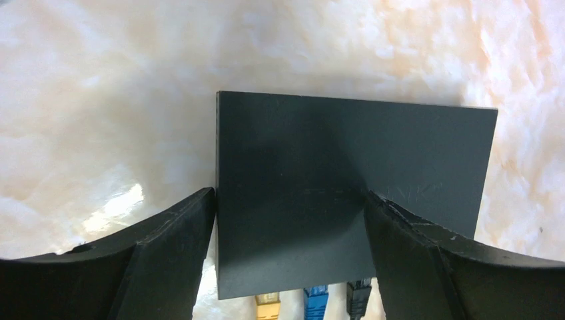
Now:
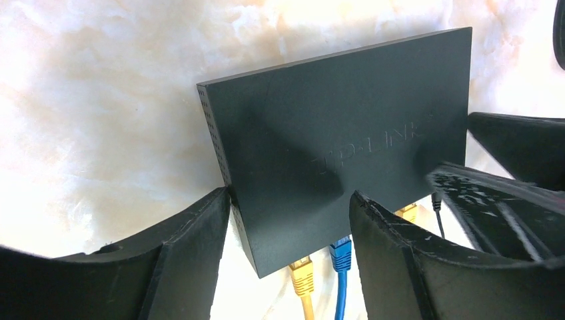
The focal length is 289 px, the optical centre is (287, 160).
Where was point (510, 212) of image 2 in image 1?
out of view
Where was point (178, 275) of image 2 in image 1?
on the gripper
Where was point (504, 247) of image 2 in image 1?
out of view
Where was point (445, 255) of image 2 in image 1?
on the gripper
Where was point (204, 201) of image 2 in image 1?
on the gripper
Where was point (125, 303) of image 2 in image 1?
on the gripper
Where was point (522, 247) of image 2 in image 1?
out of view
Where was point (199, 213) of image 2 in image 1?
on the gripper
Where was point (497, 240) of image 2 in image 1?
out of view
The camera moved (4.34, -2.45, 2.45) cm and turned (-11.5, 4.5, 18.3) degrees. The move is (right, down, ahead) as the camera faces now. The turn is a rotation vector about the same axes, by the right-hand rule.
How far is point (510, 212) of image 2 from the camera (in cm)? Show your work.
Same point in image 1: out of view, so can't triangulate
Depth ≈ 14.1 cm
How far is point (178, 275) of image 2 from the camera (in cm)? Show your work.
Same point in image 1: it moves with the camera, so can't triangulate
Depth ≈ 8.2 cm
